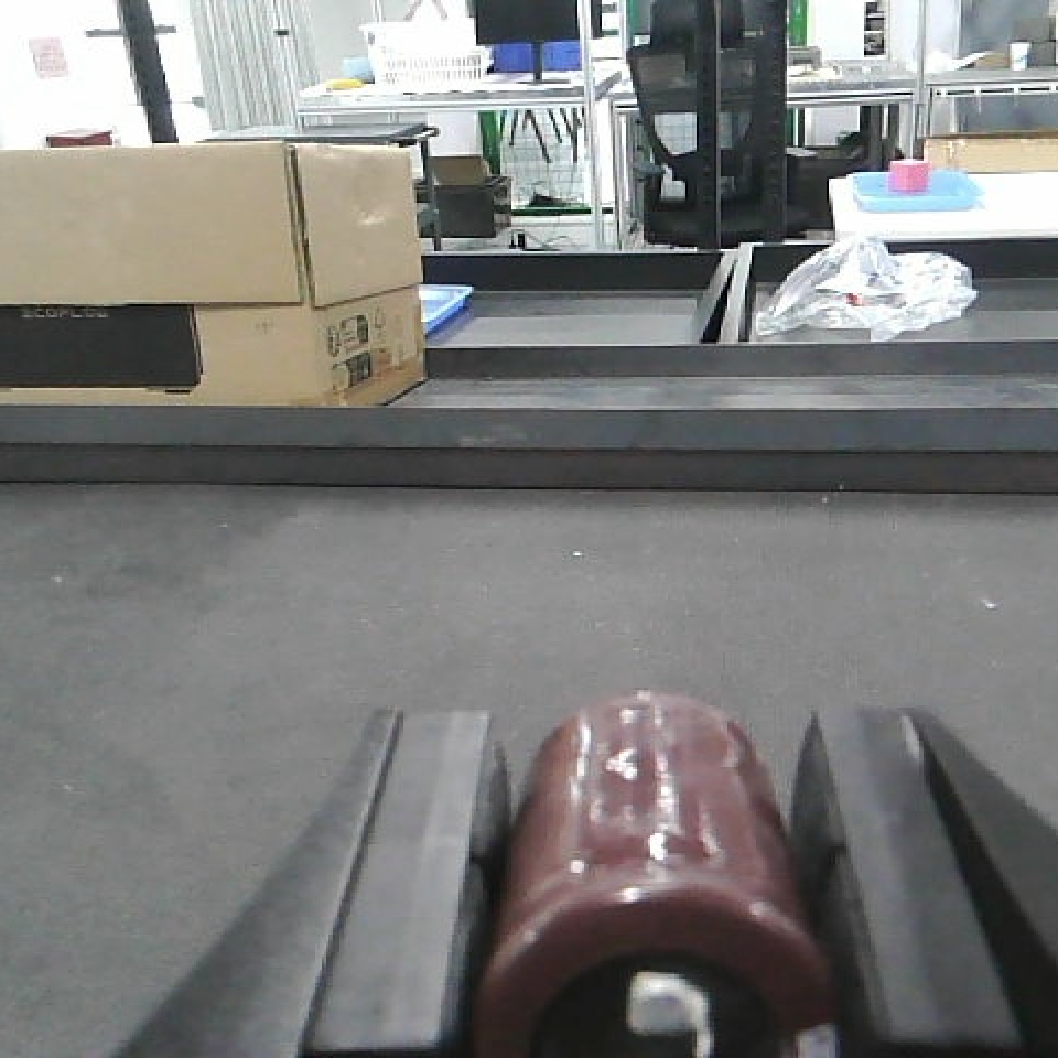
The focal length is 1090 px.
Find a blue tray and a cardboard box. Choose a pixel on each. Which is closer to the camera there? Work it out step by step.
Blue tray: at (951, 188), depth ≈ 194.3 cm
Cardboard box: at (217, 274), depth ≈ 90.5 cm
Compare the depths: 90.5 < 194.3
Closer: cardboard box
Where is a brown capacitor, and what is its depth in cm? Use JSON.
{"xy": [646, 854], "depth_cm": 8.8}
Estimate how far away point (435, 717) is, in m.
0.11
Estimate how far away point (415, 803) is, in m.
0.10
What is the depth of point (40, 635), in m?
0.76
